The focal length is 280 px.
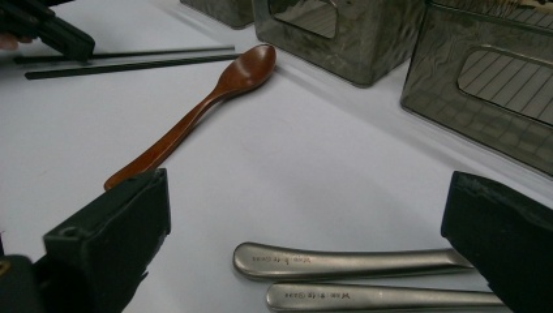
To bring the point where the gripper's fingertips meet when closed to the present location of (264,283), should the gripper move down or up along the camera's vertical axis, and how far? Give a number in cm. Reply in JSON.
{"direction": "down", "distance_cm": 5.6}

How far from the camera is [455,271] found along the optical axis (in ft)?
0.455

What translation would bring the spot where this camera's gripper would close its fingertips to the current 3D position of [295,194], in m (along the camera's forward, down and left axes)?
(0.065, 0.015, -0.003)

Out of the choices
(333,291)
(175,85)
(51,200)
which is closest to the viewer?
(333,291)

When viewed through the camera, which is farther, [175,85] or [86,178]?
[175,85]

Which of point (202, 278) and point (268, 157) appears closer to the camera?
point (202, 278)

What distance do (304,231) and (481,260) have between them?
0.093 metres

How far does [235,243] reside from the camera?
0.159 m

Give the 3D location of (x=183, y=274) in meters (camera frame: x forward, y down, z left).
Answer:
(0.150, 0.062, 0.049)

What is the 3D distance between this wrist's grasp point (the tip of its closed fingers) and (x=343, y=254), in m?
0.060

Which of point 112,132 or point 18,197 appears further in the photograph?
point 112,132

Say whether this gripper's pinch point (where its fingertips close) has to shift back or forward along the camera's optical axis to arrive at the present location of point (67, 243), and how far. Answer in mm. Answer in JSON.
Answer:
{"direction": "back", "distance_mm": 59}

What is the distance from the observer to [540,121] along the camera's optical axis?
16.1 centimetres

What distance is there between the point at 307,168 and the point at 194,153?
83 millimetres

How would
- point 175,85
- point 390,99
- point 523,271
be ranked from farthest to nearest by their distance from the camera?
point 175,85 → point 390,99 → point 523,271

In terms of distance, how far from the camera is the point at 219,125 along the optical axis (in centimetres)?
22.5

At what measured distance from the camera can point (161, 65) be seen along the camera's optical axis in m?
0.293

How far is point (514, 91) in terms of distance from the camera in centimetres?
22.1

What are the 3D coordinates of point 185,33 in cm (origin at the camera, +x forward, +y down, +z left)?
(34.0, -15.0, 10.8)

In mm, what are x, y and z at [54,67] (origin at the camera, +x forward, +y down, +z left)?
(307, -99, 242)

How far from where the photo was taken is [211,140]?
0.707ft

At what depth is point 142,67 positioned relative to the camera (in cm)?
29.3

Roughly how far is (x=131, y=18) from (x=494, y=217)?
0.450 m

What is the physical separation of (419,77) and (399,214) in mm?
99

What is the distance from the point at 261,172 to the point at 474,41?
147 millimetres

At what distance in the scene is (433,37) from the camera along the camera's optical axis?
0.174 meters

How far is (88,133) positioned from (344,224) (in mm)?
216
